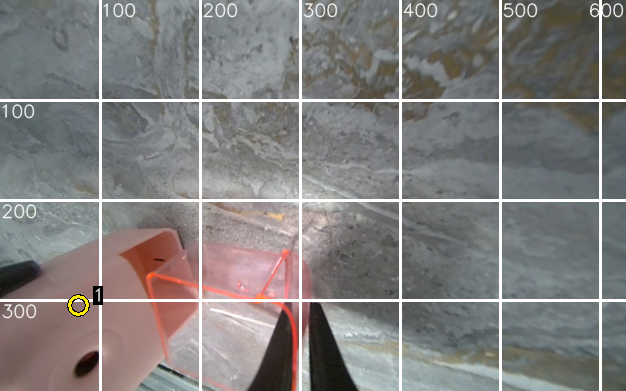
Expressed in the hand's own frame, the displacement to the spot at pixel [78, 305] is 9 cm to the left, 1 cm up and 1 cm back.
